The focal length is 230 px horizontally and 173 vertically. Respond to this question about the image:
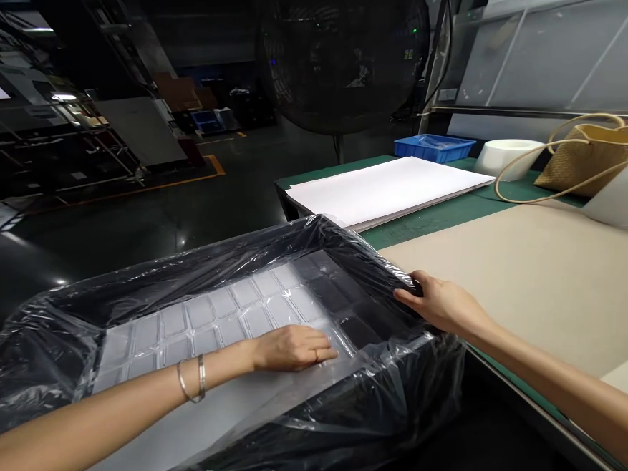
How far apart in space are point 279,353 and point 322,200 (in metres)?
0.438

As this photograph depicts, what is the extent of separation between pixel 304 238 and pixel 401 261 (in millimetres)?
204

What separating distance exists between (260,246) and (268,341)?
0.242 meters

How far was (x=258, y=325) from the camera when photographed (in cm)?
42.5

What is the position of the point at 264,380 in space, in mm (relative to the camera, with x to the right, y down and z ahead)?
(-73, 287, 341)

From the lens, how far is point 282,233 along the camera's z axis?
0.489 metres

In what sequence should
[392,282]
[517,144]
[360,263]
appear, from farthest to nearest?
[517,144] > [360,263] > [392,282]

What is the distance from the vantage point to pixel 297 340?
0.298 m

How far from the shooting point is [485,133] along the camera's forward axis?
2.655ft

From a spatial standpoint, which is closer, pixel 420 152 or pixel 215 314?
pixel 215 314

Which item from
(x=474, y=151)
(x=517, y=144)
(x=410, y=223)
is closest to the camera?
(x=410, y=223)

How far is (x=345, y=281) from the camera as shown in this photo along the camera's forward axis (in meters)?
0.492

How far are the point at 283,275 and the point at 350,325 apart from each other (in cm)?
20.5

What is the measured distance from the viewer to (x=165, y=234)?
78.98 inches

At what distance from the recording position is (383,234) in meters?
0.499

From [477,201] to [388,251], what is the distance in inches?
13.62

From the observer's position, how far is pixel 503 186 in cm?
64.5

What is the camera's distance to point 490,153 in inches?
25.35

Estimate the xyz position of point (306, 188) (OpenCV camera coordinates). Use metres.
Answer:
(-0.022, -0.182, 0.662)

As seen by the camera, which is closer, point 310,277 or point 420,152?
point 310,277

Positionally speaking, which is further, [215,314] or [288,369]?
[215,314]

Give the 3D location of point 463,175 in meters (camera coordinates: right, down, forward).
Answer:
(0.423, -0.224, 0.634)

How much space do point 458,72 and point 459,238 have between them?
82.1cm
